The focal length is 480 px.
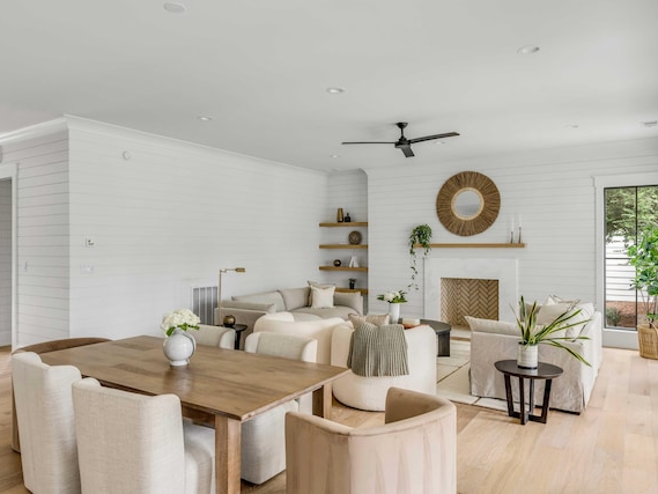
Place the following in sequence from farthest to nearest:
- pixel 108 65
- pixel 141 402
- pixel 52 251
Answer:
pixel 52 251
pixel 108 65
pixel 141 402

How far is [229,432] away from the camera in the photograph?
2098 mm

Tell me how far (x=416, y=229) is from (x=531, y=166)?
1.96 meters

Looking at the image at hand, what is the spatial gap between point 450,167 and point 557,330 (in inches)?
169

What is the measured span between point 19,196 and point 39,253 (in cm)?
83

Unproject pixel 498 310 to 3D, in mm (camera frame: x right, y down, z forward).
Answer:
(2592, 969, 7205)

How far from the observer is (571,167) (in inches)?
259

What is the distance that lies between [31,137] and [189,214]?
1963 millimetres

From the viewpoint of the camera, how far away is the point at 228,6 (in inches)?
108

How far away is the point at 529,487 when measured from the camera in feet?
8.93

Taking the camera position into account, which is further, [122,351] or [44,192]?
[44,192]

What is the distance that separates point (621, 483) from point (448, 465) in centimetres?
164

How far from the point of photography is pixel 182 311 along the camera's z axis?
2.93m

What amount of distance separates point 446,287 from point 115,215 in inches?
199

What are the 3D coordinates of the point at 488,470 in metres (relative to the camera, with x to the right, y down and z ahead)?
(0.99, 1.38, 2.94)

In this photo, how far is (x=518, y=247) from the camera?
6955 mm

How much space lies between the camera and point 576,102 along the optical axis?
4521 mm

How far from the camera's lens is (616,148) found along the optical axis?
6265mm

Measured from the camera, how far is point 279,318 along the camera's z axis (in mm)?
4135

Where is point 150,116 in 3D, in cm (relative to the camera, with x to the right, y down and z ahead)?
(-186, -137, 503)

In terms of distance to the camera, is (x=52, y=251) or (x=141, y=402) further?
(x=52, y=251)

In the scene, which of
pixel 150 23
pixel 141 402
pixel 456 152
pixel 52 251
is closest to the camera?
pixel 141 402

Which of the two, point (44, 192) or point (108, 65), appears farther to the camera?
point (44, 192)
